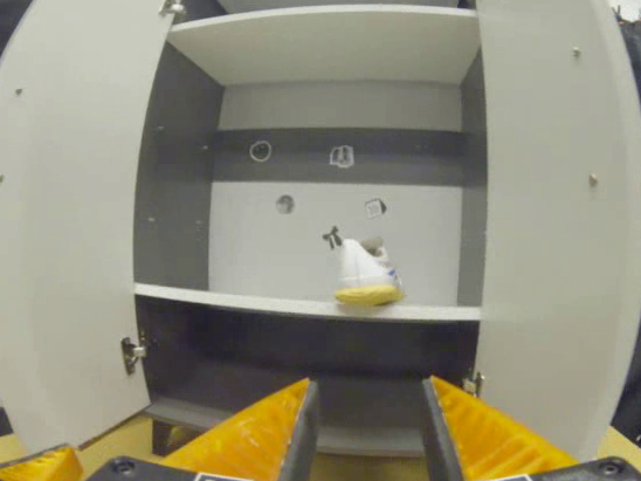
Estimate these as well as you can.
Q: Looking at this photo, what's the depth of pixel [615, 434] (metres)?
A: About 0.490 metres.
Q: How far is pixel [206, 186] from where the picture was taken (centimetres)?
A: About 70.3 centimetres.
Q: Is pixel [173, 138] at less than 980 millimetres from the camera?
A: Yes.
